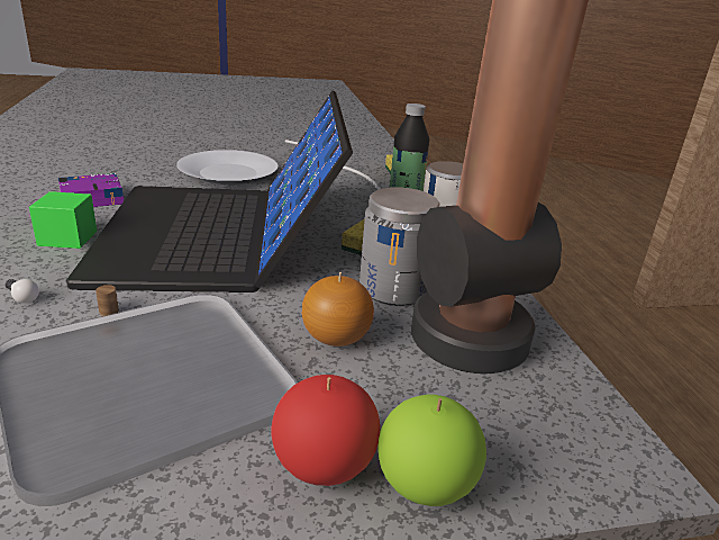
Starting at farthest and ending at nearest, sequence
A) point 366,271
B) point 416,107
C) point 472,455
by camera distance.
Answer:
point 416,107 → point 366,271 → point 472,455

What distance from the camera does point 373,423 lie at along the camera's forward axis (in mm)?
427

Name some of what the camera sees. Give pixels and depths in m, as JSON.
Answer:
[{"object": "plate", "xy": [227, 165], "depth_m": 1.091}, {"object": "block", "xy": [63, 219], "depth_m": 0.742}, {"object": "bottle", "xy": [410, 151], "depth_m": 0.922}, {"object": "box", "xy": [96, 186], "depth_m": 0.886}]

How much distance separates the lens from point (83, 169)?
1.029 metres

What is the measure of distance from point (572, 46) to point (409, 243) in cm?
26.3

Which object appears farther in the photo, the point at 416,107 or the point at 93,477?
the point at 416,107

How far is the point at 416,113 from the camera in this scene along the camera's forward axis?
2.976 ft

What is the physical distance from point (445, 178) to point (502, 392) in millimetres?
344

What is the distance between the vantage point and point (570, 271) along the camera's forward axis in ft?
7.207

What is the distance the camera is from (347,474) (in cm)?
41.7

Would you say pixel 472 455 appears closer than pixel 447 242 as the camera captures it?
Yes

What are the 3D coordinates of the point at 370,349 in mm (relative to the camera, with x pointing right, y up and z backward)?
(12, -84, -608)

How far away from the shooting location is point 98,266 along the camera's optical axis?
0.700 m

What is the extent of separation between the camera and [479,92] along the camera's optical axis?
50.6 cm

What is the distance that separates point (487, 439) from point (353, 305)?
0.178 metres

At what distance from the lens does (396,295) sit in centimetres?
67.7

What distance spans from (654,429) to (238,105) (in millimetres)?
1368

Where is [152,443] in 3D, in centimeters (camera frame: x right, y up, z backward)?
(-16.7, -14.0, -46.7)
